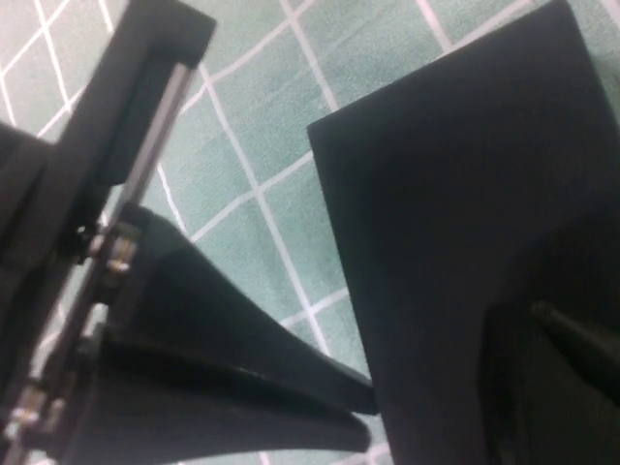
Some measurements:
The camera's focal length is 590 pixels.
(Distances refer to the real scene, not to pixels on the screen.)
- spatial distance the spot at pixel (15, 111) to the spot at pixel (15, 274): 23.1 cm
- the spot at pixel (539, 307) camera depth: 11.5 cm
- line length the spot at pixel (540, 308) to the spot at pixel (368, 308): 4.4 cm
- distance from camera to the spot at pixel (15, 274): 11.5 cm
- camera-to-spot at pixel (15, 111) distance: 31.1 cm
